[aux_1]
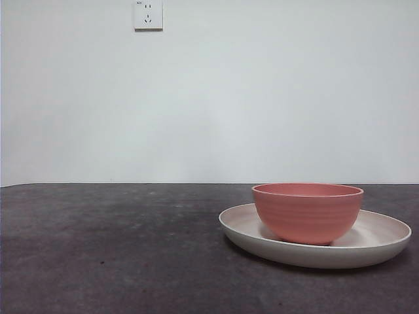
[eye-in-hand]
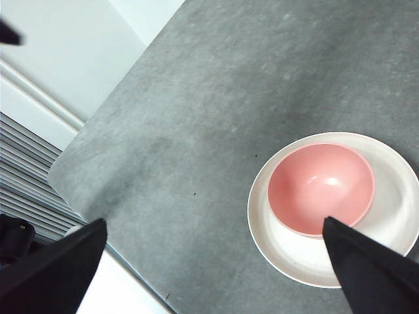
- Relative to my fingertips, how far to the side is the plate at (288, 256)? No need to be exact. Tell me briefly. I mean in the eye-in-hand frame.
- My estimate is 91 millimeters right.
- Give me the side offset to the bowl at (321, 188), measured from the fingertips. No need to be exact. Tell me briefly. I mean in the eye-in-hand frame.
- 142 millimeters right to line up with the bowl at (321, 188).
